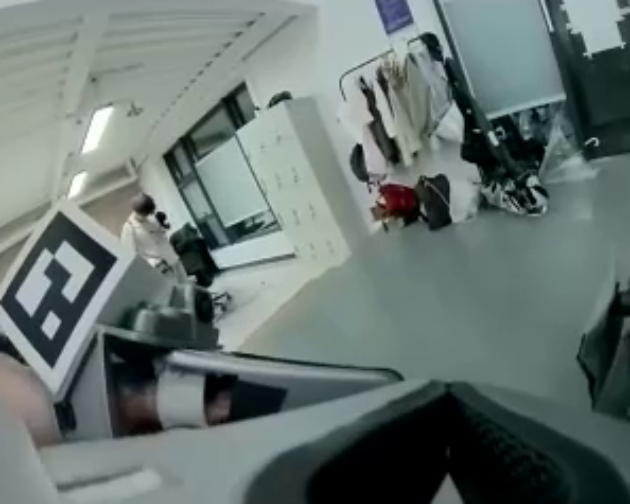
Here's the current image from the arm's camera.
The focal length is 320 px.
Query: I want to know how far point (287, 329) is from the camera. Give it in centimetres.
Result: 235.8 centimetres
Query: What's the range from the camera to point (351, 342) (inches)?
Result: 67.6 inches
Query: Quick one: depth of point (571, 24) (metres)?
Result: 1.681 metres
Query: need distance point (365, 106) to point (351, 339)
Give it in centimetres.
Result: 197.5 centimetres
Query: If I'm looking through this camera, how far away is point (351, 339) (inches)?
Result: 68.3 inches
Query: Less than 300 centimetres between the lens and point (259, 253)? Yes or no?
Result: no
